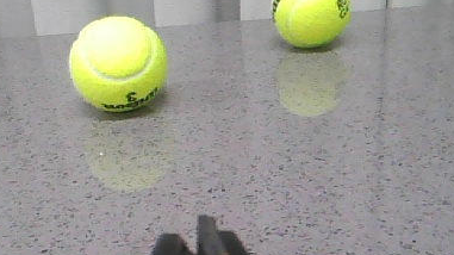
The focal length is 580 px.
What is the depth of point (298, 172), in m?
0.32
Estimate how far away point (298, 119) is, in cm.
38.2
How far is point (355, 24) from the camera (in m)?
0.58
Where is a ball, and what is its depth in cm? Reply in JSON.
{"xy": [117, 57], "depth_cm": 38.8}
